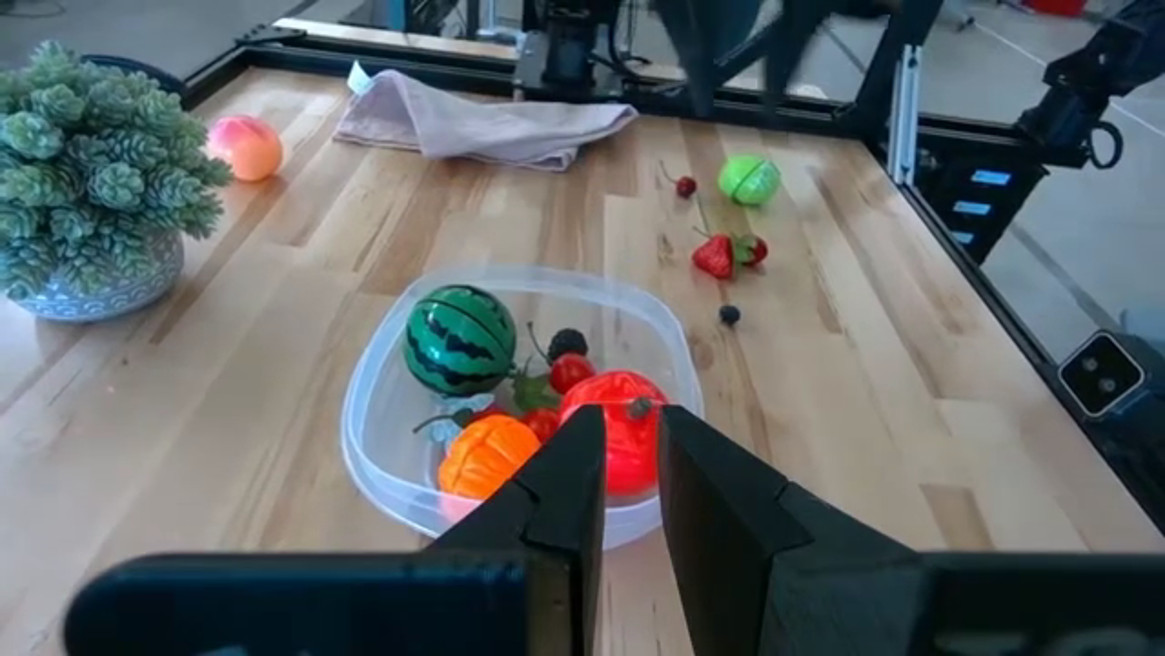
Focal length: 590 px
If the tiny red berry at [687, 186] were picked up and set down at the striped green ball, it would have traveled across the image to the left.
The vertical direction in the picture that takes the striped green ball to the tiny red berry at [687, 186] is up.
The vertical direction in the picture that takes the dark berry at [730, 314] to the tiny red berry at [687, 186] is up.
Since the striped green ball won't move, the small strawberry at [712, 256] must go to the left in the image to meet it.
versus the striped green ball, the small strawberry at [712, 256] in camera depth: farther
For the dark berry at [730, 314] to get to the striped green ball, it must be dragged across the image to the left.
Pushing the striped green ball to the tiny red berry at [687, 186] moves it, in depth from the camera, farther
